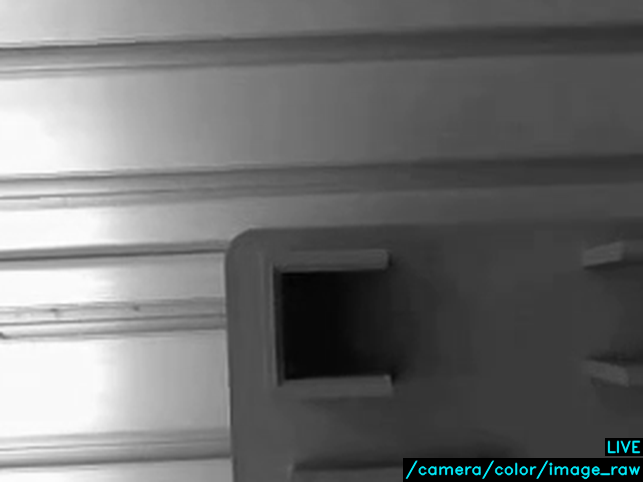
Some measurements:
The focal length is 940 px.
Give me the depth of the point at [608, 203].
The camera is 0.286 metres from the point at [608, 203].

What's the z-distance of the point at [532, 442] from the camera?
About 0.277 metres from the camera.

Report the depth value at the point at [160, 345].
Maybe 0.289 metres.

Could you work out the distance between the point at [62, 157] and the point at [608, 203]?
Straight line: 0.167 metres.

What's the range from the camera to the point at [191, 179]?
The depth is 0.292 metres.

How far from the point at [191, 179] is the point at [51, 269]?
~0.051 metres

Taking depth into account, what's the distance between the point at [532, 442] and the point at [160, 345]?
Looks like 0.117 metres.

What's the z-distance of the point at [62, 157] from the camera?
Its depth is about 0.293 metres.

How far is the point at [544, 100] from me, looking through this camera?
The depth is 0.288 metres.

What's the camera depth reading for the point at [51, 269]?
I'd estimate 0.292 metres.

